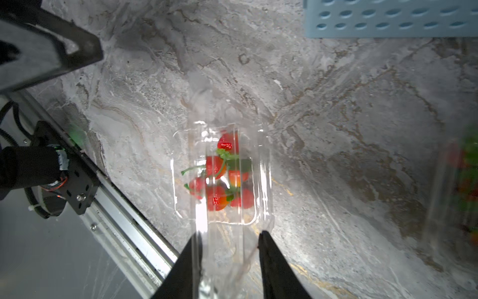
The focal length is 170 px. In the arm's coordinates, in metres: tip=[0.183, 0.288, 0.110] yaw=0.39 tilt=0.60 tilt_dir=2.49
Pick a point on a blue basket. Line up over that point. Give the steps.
Blue basket: pixel (334, 18)
Where the gripper would land: (262, 199)
Gap right in the image ≈ 0.066 m
Gap up in the image ≈ 0.152 m
Image right, in the arm's axes = (cos(yaw), sin(yaw)) = (cos(0.39), sin(0.39)) = (0.925, 0.380)
Image up, in the arm's axes = (-sin(yaw), cos(yaw)) = (-0.380, 0.925)
Move = gap right × image right + gap up × image up = 0.066 × (0.925, 0.380) + 0.152 × (-0.380, 0.925) = (0.003, 0.166) m
Goal = tip + move = (0.183, 0.288) + (0.003, 0.166) = (0.186, 0.454) m
Distance to move = √(0.003² + 0.166²) = 0.166 m
Lined up before the move (within 0.02 m)? 0.166 ≥ 0.02, so no
